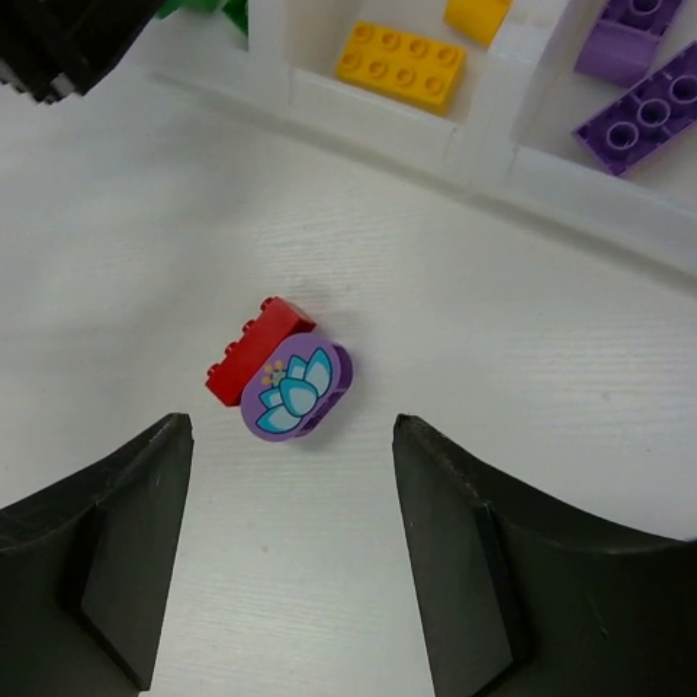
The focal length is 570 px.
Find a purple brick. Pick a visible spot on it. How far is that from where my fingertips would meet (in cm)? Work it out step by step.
Where the fingertips would meet: at (289, 426), depth ≈ 14.9 cm
Purple brick: at (693, 86), depth ≈ 25.4 cm
Ahead = object depth - fingertip depth = 25.4 - 14.9 = 10.5 cm
Right of the fingertips ≈ 18.1 cm
Down from the fingertips ≈ -13.7 cm
Straight-line distance = √(ahead² + right² + down²) = √(10.5² + 18.1² + (-13.7)²) = 25.0 cm
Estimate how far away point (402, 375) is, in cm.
31.0
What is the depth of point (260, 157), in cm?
34.6
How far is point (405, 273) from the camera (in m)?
0.313
